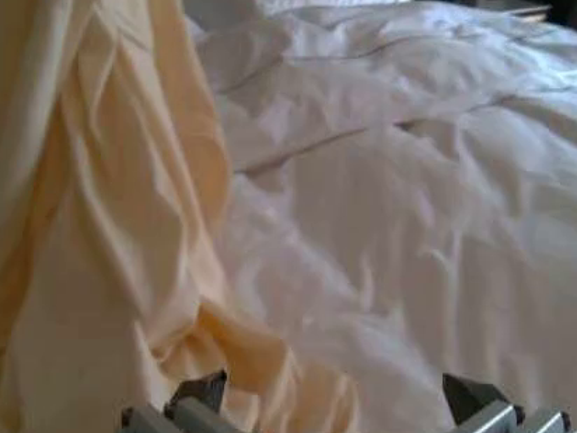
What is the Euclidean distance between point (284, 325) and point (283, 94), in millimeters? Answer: 379 millimeters.
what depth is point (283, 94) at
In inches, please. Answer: 30.1 inches.
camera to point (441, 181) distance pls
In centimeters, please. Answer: 66.2 centimeters.
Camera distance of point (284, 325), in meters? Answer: 0.469 meters.
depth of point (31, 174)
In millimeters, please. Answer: 377 millimeters.
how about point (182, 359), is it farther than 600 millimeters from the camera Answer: No.
